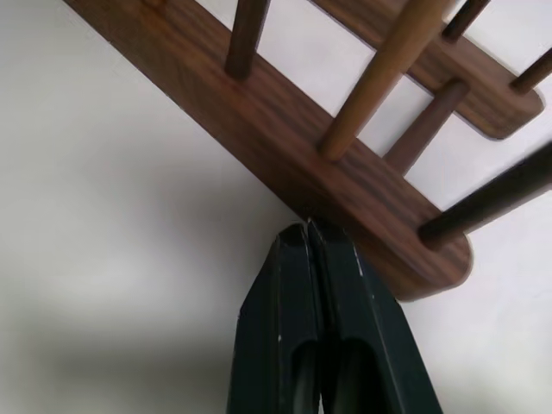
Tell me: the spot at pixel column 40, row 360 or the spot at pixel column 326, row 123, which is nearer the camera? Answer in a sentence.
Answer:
The spot at pixel column 40, row 360 is nearer.
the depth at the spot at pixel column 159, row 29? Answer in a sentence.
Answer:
It's about 4.4 in away.
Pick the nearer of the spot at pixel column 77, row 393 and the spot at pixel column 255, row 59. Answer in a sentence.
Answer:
The spot at pixel column 77, row 393 is nearer.
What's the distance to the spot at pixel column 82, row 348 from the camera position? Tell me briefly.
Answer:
3.3 in from the camera.
